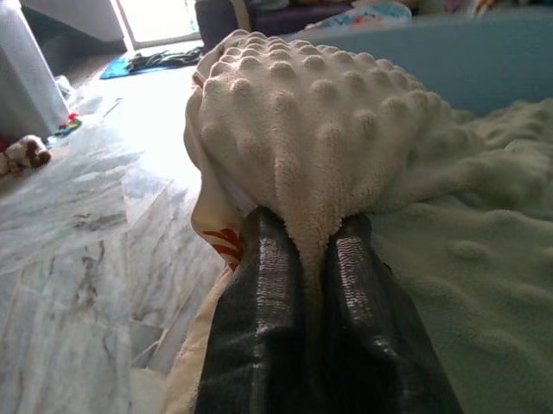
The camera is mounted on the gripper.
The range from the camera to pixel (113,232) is 43.7 in.
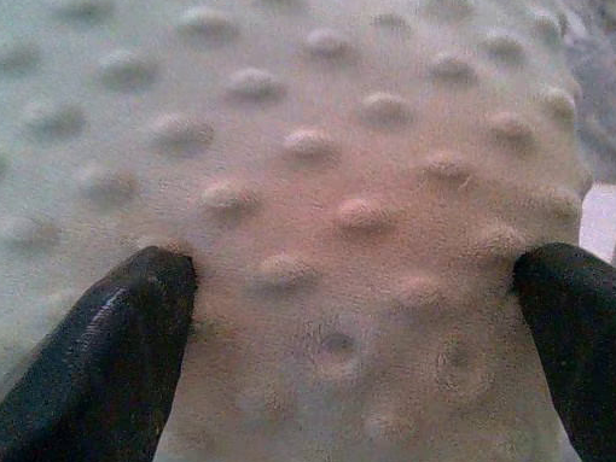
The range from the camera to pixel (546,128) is 4.3 in.
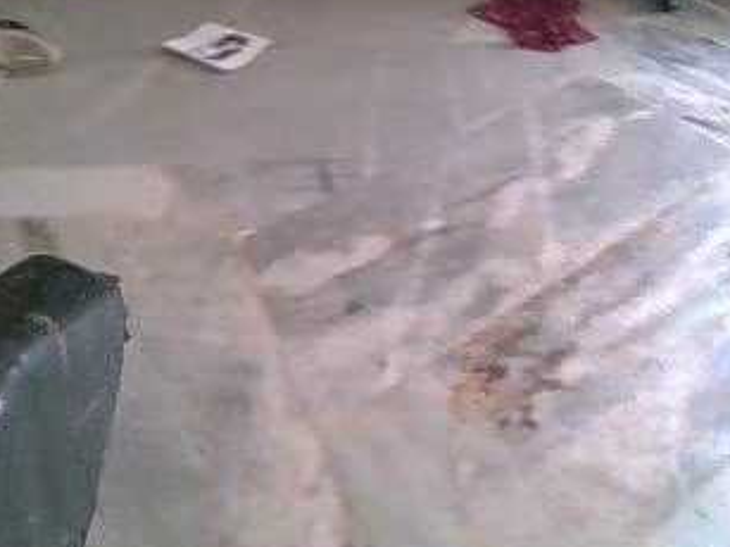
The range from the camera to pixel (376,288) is 48.0 in.
